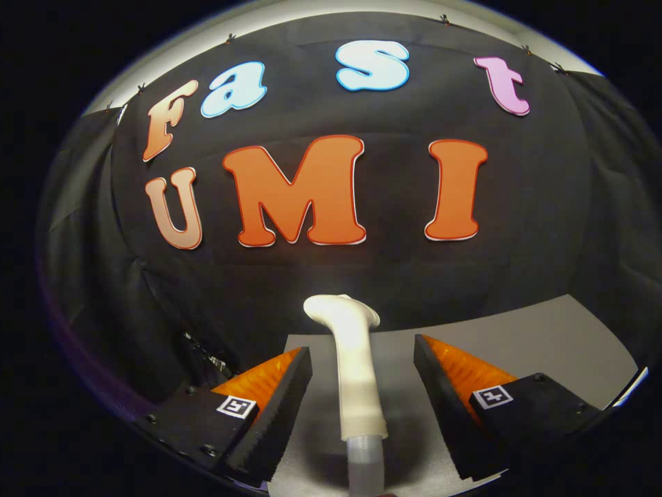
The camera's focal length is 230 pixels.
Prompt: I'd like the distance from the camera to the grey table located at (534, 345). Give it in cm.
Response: 18.1 centimetres

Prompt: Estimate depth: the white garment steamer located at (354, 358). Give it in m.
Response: 0.170 metres

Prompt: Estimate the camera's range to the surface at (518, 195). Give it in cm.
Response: 47.2 centimetres

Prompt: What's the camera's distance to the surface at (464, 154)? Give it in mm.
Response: 462 millimetres

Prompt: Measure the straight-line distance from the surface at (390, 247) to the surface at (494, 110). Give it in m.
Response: 0.575 metres

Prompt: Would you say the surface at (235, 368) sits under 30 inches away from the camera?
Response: no

